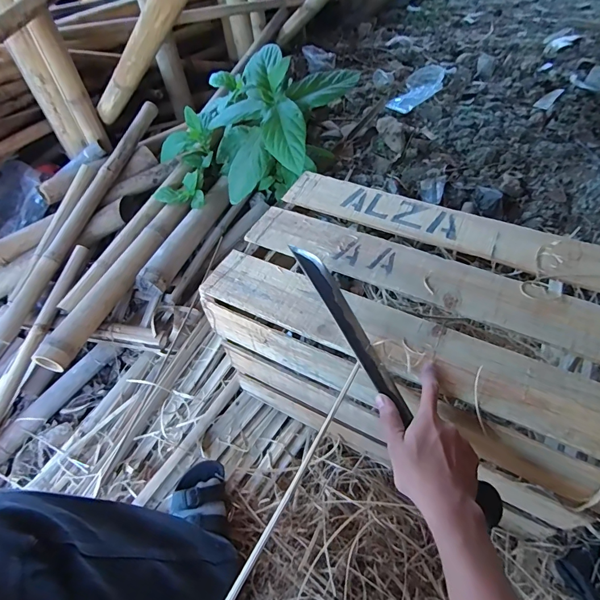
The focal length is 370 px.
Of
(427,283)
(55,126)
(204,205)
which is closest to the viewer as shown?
(427,283)

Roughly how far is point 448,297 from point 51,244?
1004 millimetres

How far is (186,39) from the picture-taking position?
1.485 meters

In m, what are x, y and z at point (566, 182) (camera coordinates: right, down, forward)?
(0.861, -0.379, 1.209)

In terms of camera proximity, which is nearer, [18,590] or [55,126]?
[18,590]

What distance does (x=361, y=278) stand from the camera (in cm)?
56.4

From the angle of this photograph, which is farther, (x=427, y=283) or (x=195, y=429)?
(x=195, y=429)

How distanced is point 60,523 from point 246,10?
178.3cm

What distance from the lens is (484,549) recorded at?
12.74 inches

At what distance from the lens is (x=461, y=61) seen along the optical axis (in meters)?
1.736

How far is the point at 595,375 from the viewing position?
57.7 cm

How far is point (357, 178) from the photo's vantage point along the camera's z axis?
1333 mm

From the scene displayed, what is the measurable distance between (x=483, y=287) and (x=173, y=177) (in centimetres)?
97.5

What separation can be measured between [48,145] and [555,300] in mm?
1581

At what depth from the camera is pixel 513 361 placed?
455mm

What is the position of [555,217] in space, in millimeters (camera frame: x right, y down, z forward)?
(786, -254, 1149)

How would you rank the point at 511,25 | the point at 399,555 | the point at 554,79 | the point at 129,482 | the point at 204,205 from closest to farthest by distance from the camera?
the point at 399,555 → the point at 129,482 → the point at 204,205 → the point at 554,79 → the point at 511,25

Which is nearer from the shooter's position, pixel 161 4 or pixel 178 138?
pixel 161 4

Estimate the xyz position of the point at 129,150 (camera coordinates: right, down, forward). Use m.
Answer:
(-0.538, -0.471, 1.179)

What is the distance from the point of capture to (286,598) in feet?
1.953

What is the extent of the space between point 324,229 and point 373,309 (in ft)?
0.595

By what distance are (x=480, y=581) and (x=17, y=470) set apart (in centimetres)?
90.6

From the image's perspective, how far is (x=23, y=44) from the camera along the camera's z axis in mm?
996
